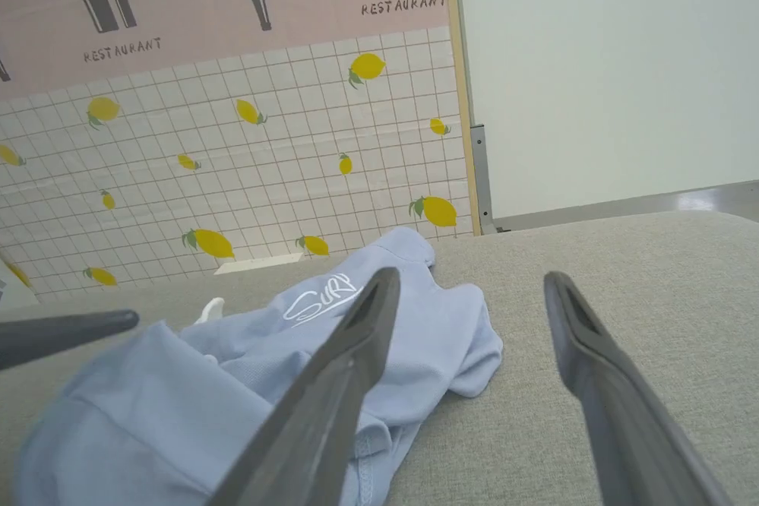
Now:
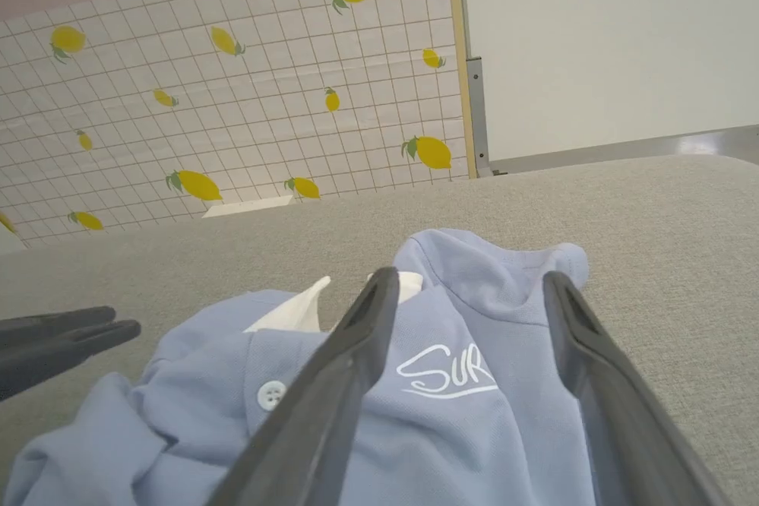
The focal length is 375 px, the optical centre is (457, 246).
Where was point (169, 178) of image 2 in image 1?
[185, 236]
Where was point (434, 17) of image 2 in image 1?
[440, 91]
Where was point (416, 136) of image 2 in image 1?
[423, 196]
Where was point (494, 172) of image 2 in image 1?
[497, 229]
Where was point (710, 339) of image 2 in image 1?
[713, 388]
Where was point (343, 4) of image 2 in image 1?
[359, 80]
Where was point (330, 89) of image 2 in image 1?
[343, 154]
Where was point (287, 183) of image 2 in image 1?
[298, 241]
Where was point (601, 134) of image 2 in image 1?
[600, 192]
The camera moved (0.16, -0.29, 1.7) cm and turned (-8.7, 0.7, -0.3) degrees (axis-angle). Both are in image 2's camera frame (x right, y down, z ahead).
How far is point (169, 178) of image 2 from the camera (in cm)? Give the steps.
Same point in image 1: (185, 236)
Lens distortion: small
Without the rotation = (185, 236) rotated by (8.7, -0.7, 0.3) degrees = (174, 176)
Parallax in x = 174 − 169 = 5 px, too small to triangulate
Estimated depth ≈ 91.5 cm
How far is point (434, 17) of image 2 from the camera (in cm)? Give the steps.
Same point in image 1: (440, 91)
Lens distortion: small
Without the rotation = (440, 91) rotated by (8.7, -0.7, 0.3) degrees = (435, 19)
Parallax in y = 19 − 17 = 2 px, too small to triangulate
Estimated depth ≈ 76.9 cm
